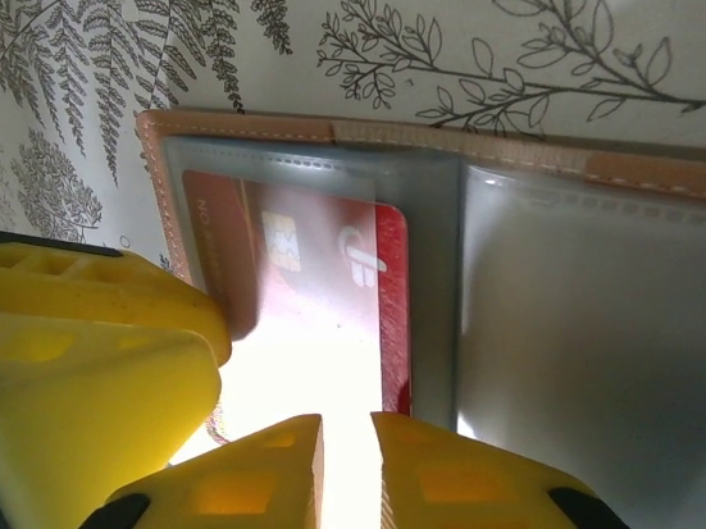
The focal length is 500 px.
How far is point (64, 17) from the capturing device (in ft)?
0.429

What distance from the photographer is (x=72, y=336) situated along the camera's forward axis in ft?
0.279

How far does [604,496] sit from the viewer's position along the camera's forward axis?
0.086 metres

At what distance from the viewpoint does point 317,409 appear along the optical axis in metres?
0.115

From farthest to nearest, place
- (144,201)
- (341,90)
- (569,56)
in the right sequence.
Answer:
(144,201) > (341,90) > (569,56)

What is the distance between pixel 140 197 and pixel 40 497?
0.092 meters

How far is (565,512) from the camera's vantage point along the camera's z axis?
5.9 cm

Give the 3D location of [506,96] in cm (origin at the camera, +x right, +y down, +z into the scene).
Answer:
(2.2, -2.4, 7.0)

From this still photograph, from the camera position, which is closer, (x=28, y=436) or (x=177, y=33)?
(x=28, y=436)

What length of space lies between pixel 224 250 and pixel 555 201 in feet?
0.227

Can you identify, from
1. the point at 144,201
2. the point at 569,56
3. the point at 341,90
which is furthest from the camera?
the point at 144,201

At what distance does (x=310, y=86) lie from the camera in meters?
0.090

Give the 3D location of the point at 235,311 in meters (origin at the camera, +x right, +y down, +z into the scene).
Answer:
(-0.028, 0.011, 0.119)

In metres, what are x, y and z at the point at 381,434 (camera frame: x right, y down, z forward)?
(0.004, 0.027, 0.080)

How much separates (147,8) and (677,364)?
0.400 ft

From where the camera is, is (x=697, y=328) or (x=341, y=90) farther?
(x=341, y=90)

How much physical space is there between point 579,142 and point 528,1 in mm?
19

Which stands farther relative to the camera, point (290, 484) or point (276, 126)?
point (276, 126)

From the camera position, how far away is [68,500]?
0.076 metres

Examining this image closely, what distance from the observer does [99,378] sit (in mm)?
78

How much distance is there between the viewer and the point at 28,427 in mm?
70

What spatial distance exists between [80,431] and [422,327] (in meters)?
0.057
